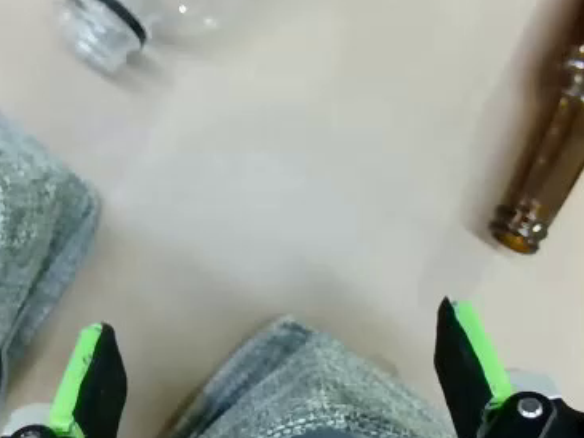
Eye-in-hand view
* **camera-to-pixel column 373, row 298 distance (cm):** 25.9
* **pixel column 543, row 254 z-depth (cm):** 27.6
* **pixel column 295, row 210 z-depth (cm):** 25.5
